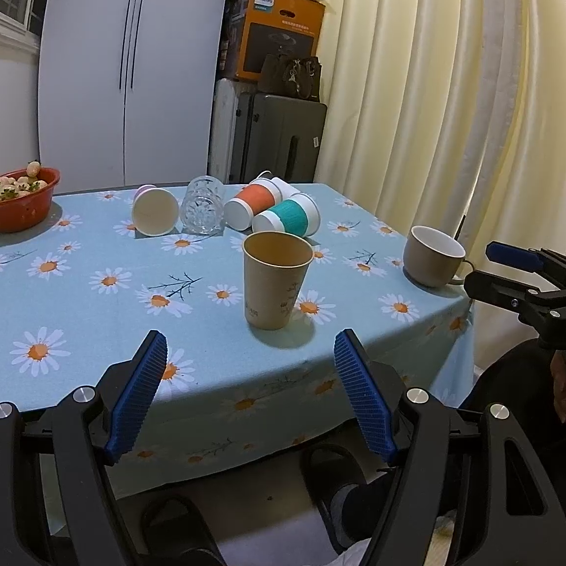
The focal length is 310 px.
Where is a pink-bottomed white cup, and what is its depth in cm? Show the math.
Position in the image: (153, 212)
Opposite edges: (131, 210), (179, 210)
Size in the image = 179 - 131 = 48 px
Physical size ≈ 7.3 cm
Depth = focal length * physical size / size in the image = 310 * 7.3 / 48 = 47.1 cm
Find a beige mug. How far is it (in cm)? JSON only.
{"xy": [432, 255], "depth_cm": 38.9}
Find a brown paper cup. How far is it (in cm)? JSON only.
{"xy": [275, 283], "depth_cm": 27.8}
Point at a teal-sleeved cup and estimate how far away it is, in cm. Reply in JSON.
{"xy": [287, 219], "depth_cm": 44.7}
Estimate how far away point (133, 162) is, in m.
1.584
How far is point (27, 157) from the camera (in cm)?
118.5
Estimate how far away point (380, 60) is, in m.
0.988
